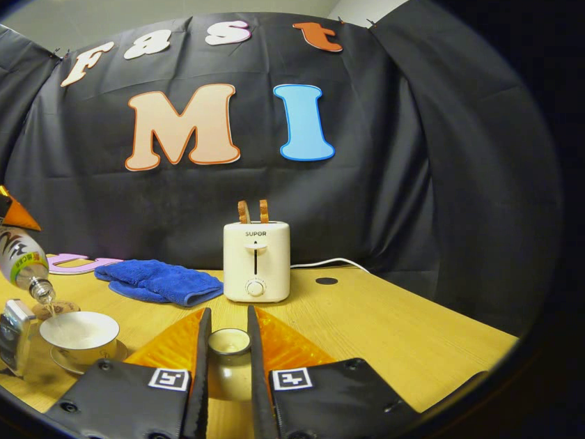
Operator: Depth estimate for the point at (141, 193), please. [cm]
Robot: 57.3
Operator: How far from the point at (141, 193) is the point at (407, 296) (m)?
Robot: 0.781
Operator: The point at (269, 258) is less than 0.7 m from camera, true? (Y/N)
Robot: Y
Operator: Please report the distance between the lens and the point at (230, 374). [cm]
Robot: 8.5
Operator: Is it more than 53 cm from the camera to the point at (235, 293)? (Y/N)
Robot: N
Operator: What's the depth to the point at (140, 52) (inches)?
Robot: 20.3
